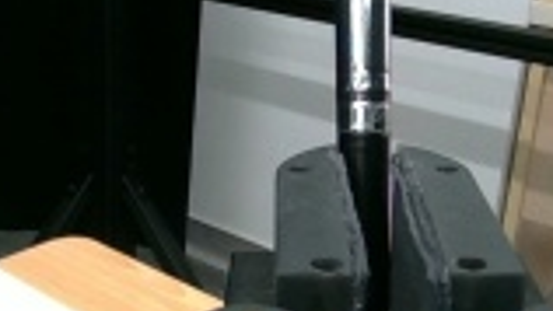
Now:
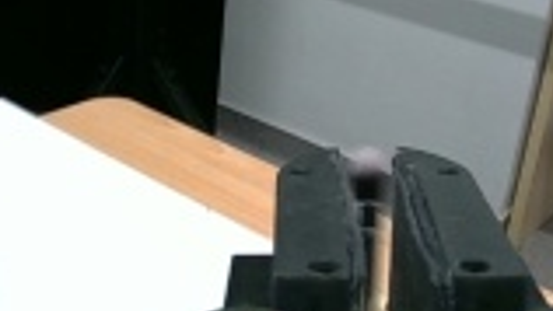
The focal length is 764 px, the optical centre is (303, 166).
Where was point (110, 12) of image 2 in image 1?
[79, 132]
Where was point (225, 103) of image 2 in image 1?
[195, 215]
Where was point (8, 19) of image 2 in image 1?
out of view
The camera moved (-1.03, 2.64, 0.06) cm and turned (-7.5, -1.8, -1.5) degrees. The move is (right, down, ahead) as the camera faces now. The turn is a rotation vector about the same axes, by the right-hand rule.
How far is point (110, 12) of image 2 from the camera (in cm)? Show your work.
In image 1: (79, 132)
Lens distortion: small
Without the rotation = (79, 132) rotated by (7.5, 1.8, 1.5) degrees = (104, 26)
Disparity in y = 26 - 12 = 14 px
Pixels from centre = 26 - 166 = -140 px
Depth = (focal length * move down - pixels from centre * move ahead) / disparity = (764 * 2.64 - (-140) * 0.06) / 14 = (2016.96 - (-8.4)) / 14 = 2025.36 / 14 = 144.7 cm
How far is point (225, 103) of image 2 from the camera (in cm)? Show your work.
In image 1: (195, 215)
Lens distortion: small
Without the rotation = (195, 215) rotated by (7.5, 1.8, 1.5) degrees = (219, 112)
Disparity in y = 112 - 103 = 9 px, too small to triangulate
Estimated depth: about 186.5 cm
